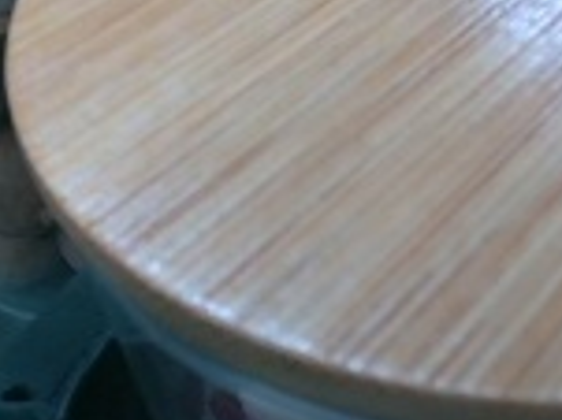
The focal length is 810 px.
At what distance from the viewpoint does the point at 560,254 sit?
45 millimetres

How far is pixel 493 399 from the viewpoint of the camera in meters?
0.04

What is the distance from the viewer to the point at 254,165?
51 millimetres

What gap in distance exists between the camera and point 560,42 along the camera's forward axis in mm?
54

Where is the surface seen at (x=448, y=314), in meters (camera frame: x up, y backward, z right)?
(-0.006, -0.043, 0.009)

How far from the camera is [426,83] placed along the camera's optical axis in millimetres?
53

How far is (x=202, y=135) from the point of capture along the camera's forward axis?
0.05 m

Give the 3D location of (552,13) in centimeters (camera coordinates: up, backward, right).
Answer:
(1.4, -5.6, 1.9)

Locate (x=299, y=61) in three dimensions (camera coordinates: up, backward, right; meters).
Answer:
(0.010, -0.056, 0.001)

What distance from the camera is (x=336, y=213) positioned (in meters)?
0.05

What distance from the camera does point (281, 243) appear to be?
0.05 meters

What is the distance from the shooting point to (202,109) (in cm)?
5.4
